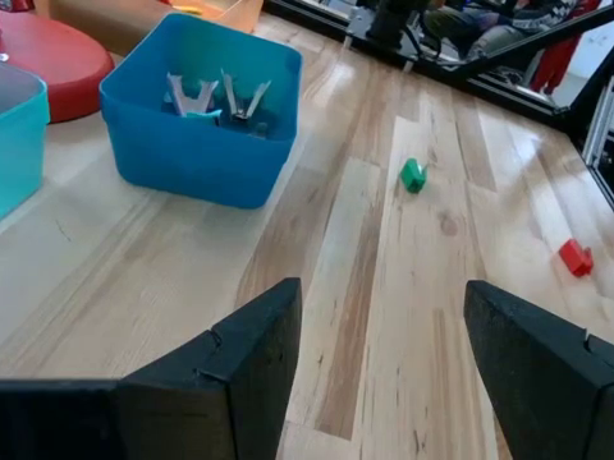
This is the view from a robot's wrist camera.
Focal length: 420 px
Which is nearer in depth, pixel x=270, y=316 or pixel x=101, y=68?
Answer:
pixel x=270, y=316
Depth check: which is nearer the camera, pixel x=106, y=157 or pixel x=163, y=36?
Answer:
pixel x=106, y=157
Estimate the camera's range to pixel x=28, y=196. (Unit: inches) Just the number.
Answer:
11.0
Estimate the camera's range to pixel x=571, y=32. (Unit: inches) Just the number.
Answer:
23.8
